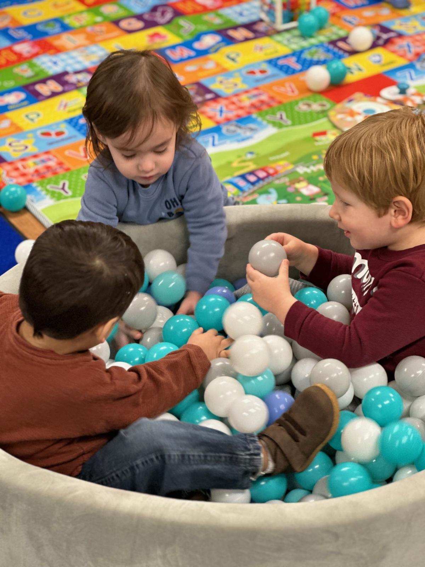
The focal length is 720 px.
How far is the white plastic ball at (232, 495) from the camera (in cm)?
107.8
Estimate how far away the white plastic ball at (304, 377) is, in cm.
124.5
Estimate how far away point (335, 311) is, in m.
1.311
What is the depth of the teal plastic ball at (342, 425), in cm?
117.1
